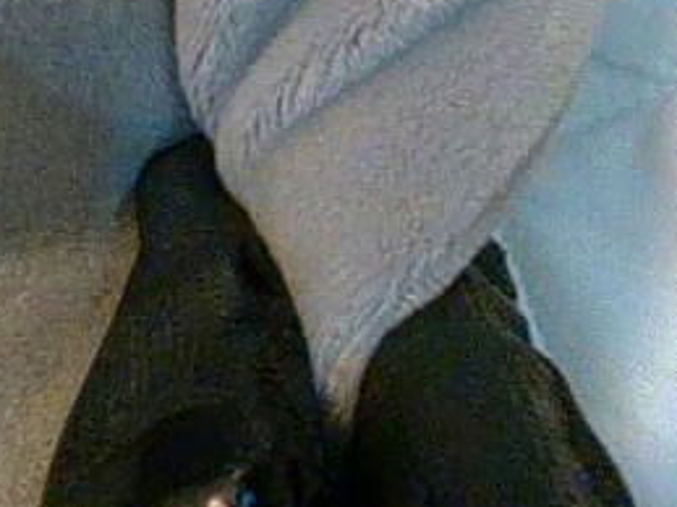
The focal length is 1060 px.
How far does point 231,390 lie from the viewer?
2.52 inches

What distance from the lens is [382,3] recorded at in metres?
0.07

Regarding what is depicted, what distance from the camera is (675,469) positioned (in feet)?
0.50

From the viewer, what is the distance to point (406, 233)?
0.07m

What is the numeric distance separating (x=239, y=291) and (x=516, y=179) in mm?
20

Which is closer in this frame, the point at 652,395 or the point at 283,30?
the point at 283,30

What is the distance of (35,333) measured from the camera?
8.2cm

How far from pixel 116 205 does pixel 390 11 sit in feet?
0.10

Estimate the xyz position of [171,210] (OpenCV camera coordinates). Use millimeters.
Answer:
(-12, -3, 78)

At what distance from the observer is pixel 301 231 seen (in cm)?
7.3

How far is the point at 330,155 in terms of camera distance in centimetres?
7.4

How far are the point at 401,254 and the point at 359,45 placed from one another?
0.01 meters

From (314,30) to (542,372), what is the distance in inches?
1.09

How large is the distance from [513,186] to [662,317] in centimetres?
9.2

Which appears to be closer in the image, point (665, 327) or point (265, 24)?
point (265, 24)

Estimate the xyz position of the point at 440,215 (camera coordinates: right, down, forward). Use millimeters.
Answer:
(7, -3, 71)

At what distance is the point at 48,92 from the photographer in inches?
3.14

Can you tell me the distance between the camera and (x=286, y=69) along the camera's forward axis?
0.08 meters

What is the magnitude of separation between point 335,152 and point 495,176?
0.035 ft

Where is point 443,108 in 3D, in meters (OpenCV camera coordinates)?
(0.007, -0.010, 0.073)

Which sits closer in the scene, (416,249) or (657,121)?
(416,249)
